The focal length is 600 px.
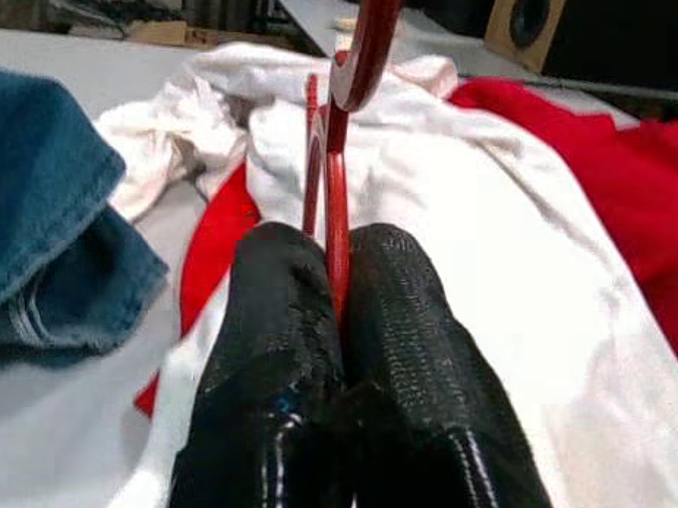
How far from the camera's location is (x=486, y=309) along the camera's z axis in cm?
21.5

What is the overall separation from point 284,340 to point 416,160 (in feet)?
0.799

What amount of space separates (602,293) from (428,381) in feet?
0.665

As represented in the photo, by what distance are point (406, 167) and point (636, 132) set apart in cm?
12.4

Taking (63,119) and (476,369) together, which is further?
(63,119)

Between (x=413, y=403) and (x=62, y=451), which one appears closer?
(x=413, y=403)

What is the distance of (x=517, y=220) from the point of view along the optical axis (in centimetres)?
26.2

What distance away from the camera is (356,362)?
7.1 centimetres

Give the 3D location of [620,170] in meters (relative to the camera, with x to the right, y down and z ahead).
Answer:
(0.137, -0.042, 0.299)

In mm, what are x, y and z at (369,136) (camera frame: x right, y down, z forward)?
(17, -67, 334)

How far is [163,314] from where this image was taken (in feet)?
0.896

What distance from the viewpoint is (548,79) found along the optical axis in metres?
0.893

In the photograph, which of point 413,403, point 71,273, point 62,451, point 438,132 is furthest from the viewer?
point 438,132

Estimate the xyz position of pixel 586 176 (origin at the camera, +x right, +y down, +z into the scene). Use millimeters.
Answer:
(121, -39, 299)

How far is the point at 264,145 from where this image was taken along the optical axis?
14.04 inches

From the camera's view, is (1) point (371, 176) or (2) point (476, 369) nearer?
(2) point (476, 369)

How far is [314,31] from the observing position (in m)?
0.925

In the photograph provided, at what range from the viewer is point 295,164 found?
0.328m

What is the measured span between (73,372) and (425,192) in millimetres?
167

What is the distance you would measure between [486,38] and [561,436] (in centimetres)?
101.4

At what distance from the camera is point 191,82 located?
0.438 metres

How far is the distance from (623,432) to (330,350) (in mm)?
174

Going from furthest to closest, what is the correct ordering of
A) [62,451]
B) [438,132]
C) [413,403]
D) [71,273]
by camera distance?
[438,132] > [71,273] > [62,451] > [413,403]
